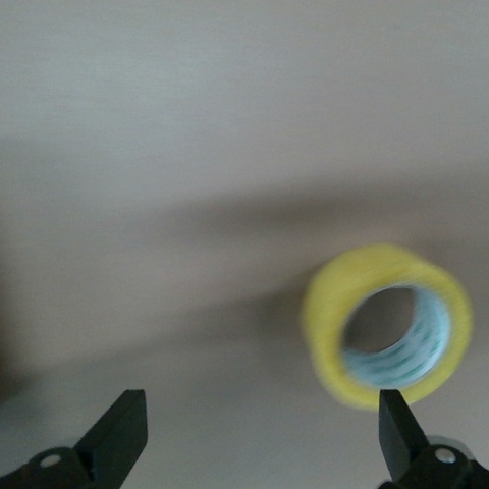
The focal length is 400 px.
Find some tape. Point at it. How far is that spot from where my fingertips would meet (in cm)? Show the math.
Where the fingertips would meet: pixel (263, 398), depth ≈ 16.4 cm
Tape: pixel (420, 362), depth ≈ 28.4 cm
Ahead = object depth - fingertip depth = 28.4 - 16.4 = 12.0 cm
Right of the fingertips ≈ 10.5 cm
Down from the fingertips ≈ 1.9 cm
Straight-line distance = sqrt(ahead^2 + right^2 + down^2) = sqrt(12.0^2 + 10.5^2 + 1.9^2) = 16.1 cm
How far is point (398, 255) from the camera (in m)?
0.274
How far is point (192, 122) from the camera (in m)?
0.254
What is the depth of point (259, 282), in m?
0.288
